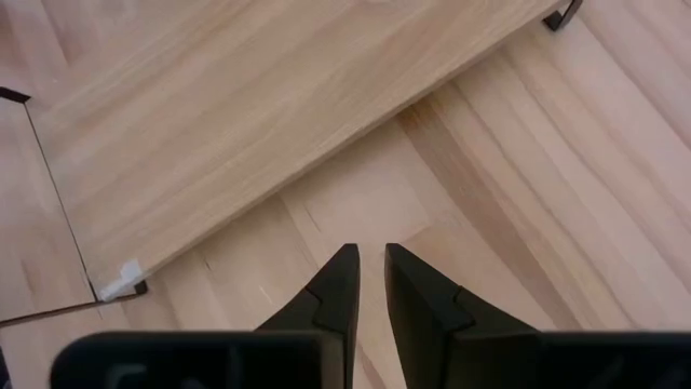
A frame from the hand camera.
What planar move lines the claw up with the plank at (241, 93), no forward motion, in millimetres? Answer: left: 88 millimeters, up: 37 millimeters
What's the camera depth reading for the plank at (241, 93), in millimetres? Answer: 261 millimeters
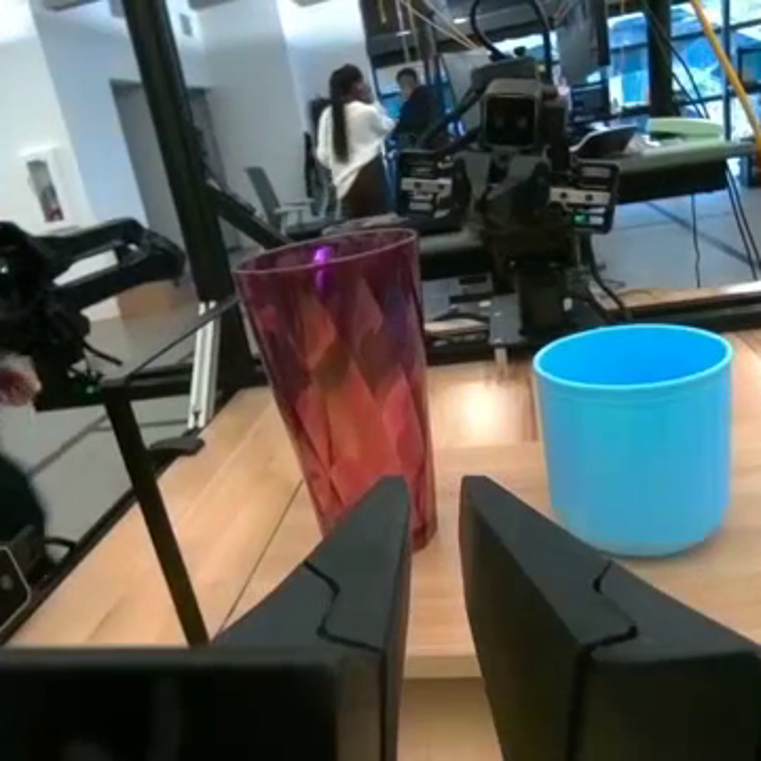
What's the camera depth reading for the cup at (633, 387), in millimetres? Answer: 279 millimeters
